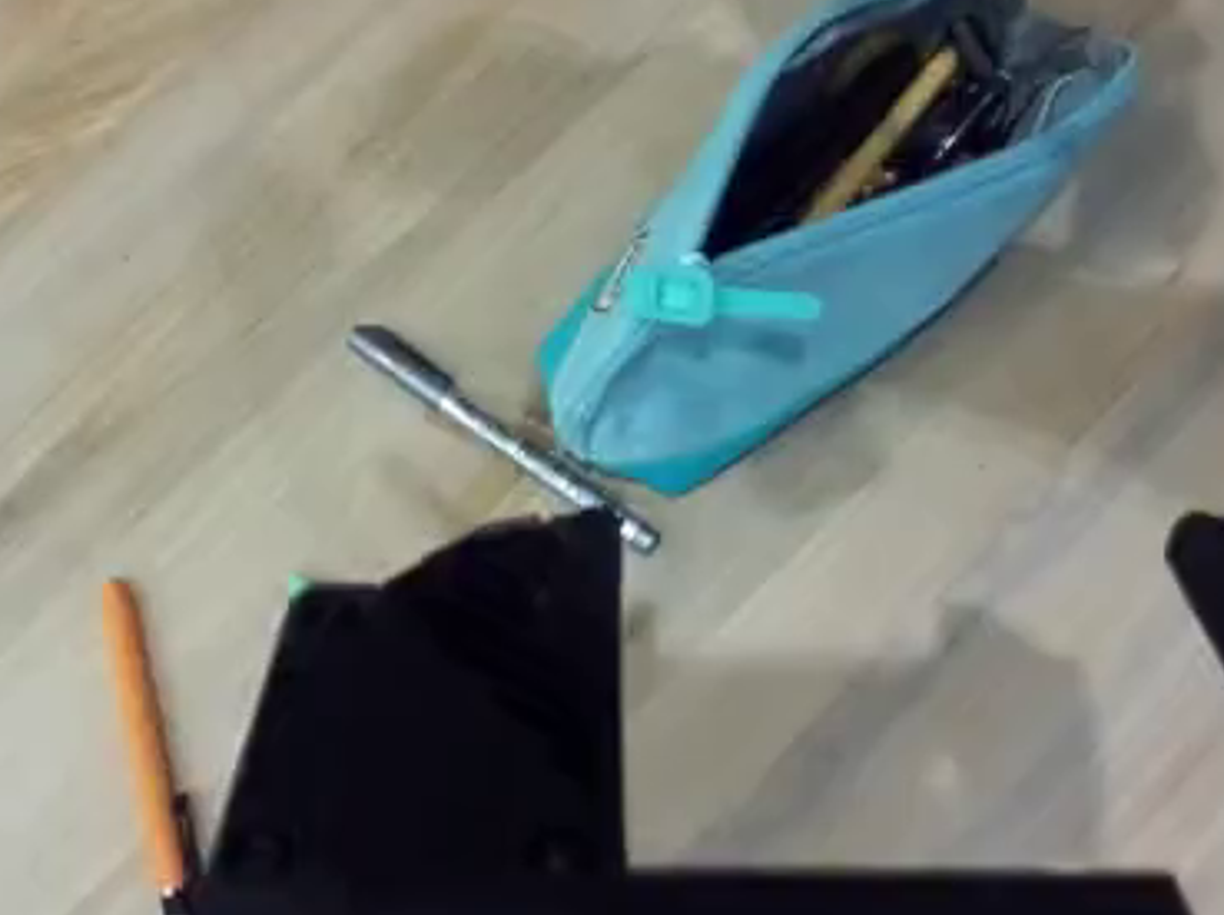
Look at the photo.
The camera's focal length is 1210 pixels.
What's the 3D distance the bag at x=734, y=323 to the orange pen at x=157, y=803 (centimetres)?
26.1 cm.
I'd like the distance from the camera to the grey pen at x=386, y=353. (Unit: centimetres)
45.4 cm.
Give me the range from the camera to the orange pen at x=157, y=803. (Unit: centimetres)
42.3 cm.
